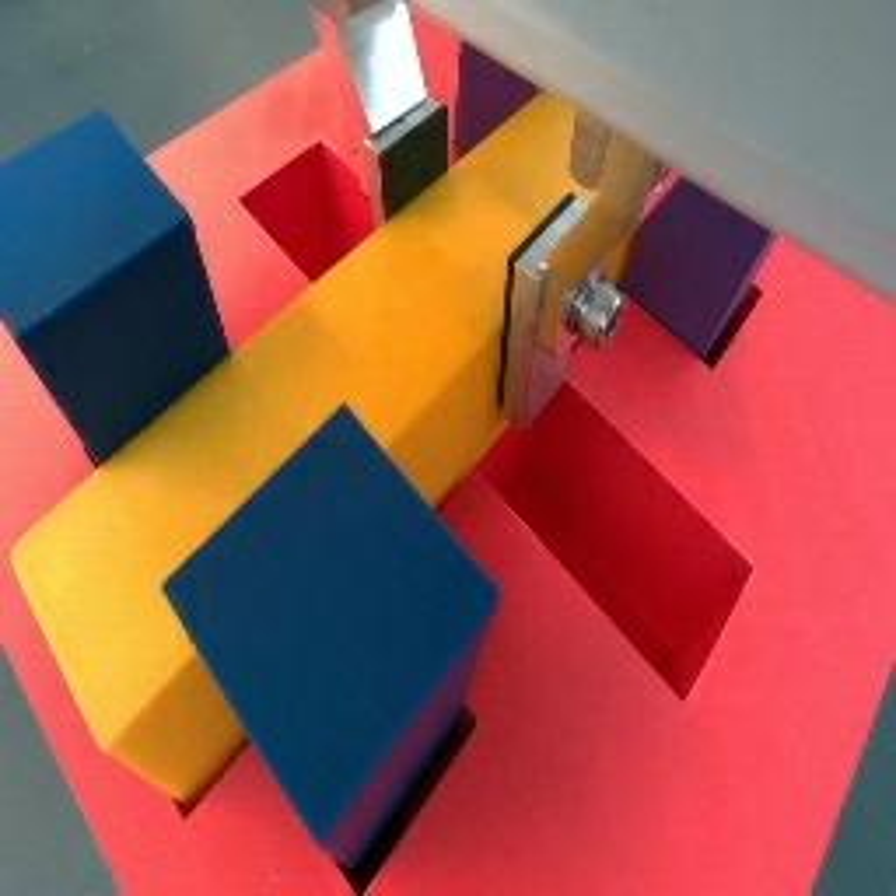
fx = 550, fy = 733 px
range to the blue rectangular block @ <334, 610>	6.5 centimeters.
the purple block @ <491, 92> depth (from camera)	17.1 centimeters.
